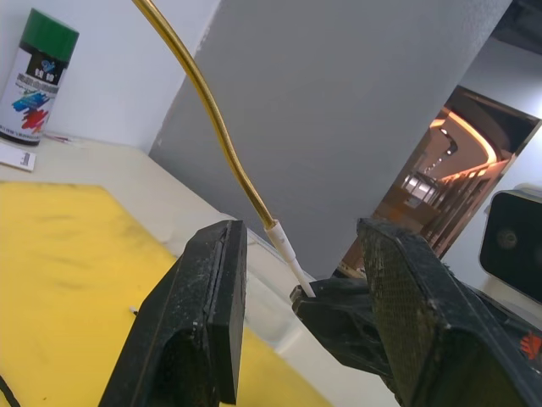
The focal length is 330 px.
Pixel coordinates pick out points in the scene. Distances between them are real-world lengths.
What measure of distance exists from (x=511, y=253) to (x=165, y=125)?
789 millimetres

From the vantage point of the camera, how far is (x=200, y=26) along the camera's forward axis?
750 mm

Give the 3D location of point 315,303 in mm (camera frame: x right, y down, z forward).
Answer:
(13, 34, 113)

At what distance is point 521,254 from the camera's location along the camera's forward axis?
0.140m

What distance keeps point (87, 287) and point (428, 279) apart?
0.309 m

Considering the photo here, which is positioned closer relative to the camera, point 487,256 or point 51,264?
point 487,256

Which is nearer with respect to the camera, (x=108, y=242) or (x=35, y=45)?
(x=108, y=242)

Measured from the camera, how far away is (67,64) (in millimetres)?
487

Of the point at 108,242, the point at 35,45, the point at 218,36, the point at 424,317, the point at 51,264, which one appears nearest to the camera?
the point at 424,317

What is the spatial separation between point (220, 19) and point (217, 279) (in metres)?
0.823

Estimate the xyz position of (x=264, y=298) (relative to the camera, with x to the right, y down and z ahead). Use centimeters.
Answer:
(-1.6, 12.9, 44.9)

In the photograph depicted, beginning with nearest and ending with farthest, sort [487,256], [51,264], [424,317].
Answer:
[424,317]
[487,256]
[51,264]

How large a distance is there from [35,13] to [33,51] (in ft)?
0.159

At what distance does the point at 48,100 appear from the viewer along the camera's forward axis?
49.0 cm

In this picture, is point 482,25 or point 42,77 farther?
point 482,25

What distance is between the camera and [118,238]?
1.271 ft

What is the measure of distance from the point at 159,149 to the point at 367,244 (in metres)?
0.804

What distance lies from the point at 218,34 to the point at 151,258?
0.583m

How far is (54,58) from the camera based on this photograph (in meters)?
0.465

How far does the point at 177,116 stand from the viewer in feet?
2.611

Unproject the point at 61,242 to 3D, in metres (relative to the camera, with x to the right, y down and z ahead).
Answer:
(-0.215, 0.040, 0.328)

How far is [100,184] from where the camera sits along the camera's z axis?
517 millimetres

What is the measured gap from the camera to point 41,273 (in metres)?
0.281
